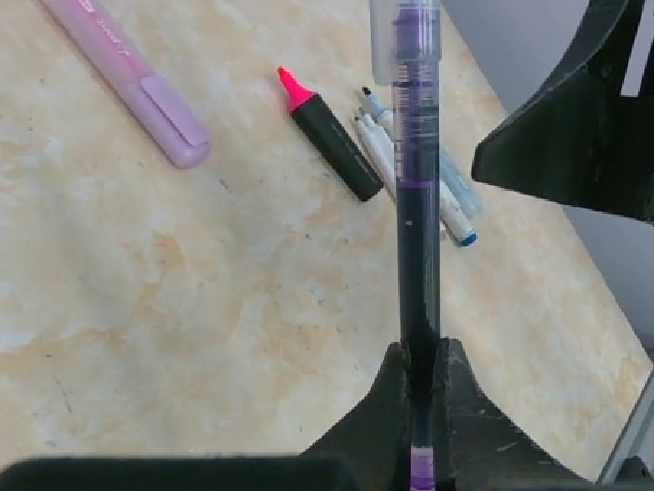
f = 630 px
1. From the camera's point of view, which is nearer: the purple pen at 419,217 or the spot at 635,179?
the purple pen at 419,217
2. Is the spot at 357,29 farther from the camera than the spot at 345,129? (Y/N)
Y
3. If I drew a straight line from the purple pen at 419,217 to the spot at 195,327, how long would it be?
19.5 cm
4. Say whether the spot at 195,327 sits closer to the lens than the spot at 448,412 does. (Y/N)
N
